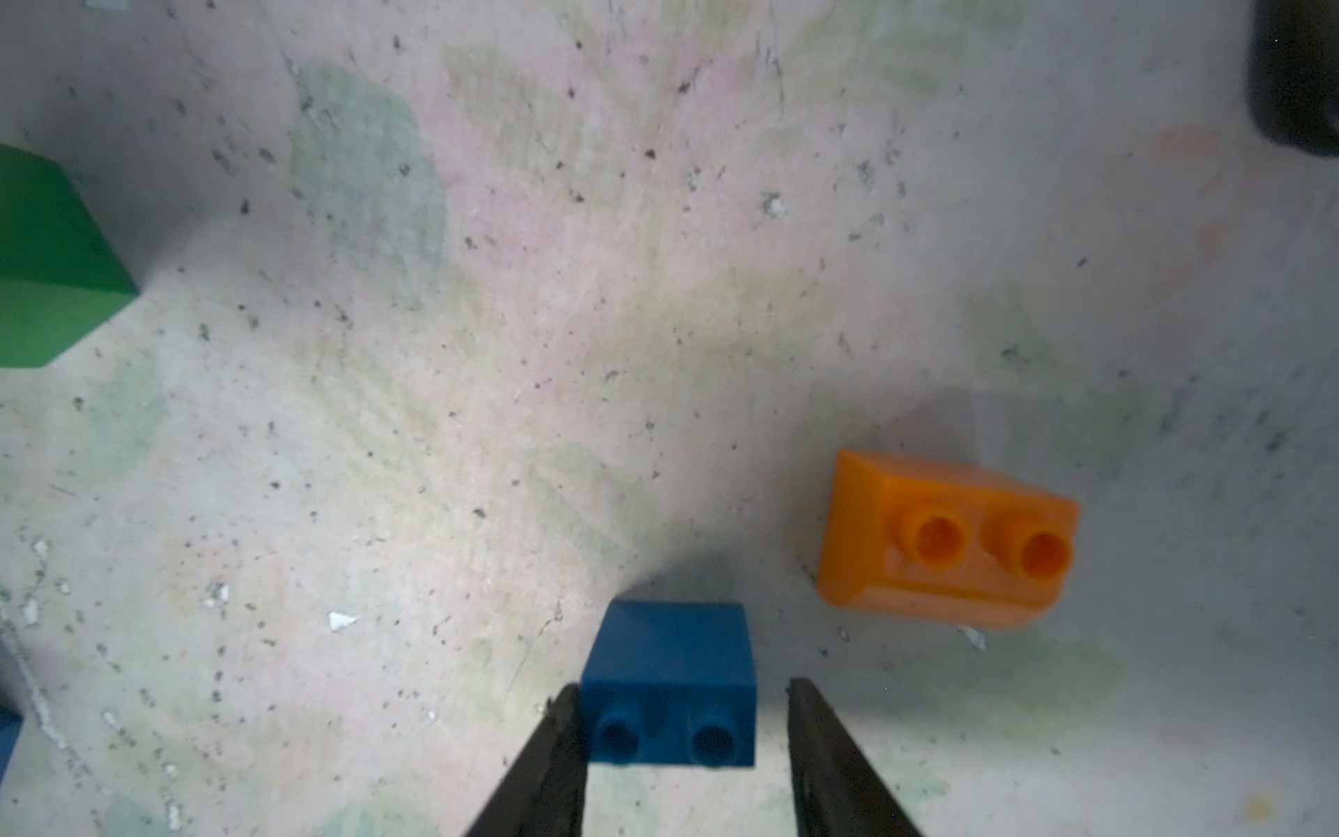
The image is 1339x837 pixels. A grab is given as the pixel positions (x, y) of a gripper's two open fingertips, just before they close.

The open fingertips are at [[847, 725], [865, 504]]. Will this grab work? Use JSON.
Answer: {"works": false, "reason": "finger_hits_object"}

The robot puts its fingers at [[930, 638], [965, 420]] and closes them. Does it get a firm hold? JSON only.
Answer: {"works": true}

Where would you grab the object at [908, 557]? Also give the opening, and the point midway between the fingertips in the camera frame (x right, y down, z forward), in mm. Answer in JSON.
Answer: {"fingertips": [[892, 653], [941, 400]], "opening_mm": 51, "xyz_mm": [50, 19, 98]}

